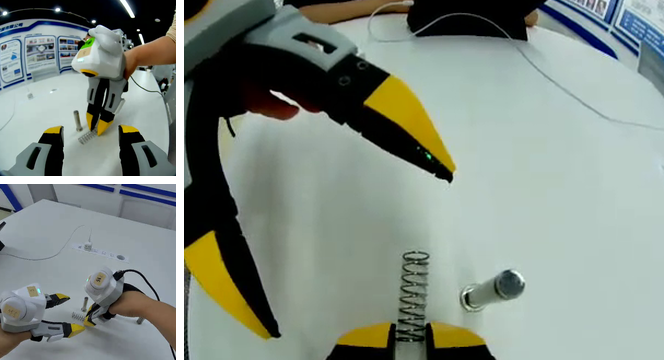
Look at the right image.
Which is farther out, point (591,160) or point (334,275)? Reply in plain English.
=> Depth comparison of point (591,160) and point (334,275): the farther is point (591,160).
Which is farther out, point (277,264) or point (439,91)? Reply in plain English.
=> Depth comparison of point (277,264) and point (439,91): the farther is point (439,91).
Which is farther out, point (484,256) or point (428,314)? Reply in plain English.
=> Depth comparison of point (484,256) and point (428,314): the farther is point (484,256).
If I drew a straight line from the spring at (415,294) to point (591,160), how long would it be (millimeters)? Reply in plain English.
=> Taking depth into account, the spring at (415,294) and point (591,160) are 213 mm apart.
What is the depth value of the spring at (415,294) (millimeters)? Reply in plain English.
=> The spring at (415,294) lies at roughly 120 mm from the camera.
